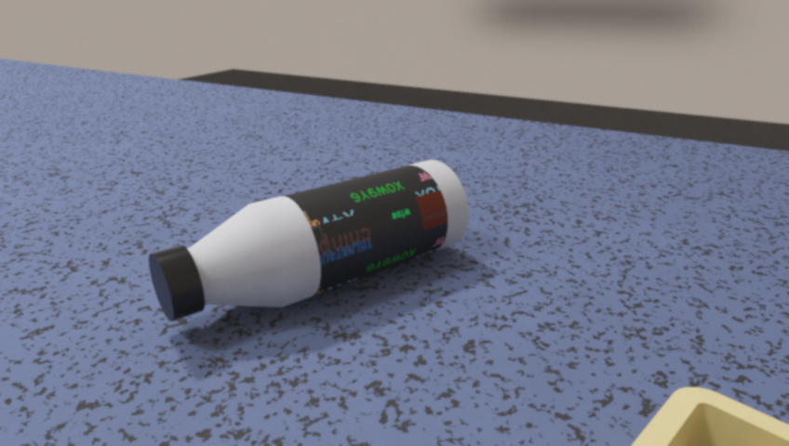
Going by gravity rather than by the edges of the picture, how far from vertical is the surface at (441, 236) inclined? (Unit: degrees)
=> 16
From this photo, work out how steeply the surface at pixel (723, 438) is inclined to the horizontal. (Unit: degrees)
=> 90
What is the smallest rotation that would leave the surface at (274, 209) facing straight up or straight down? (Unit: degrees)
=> 12
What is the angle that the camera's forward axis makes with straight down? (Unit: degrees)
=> 66
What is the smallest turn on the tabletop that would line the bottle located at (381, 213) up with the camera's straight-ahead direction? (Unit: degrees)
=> 53
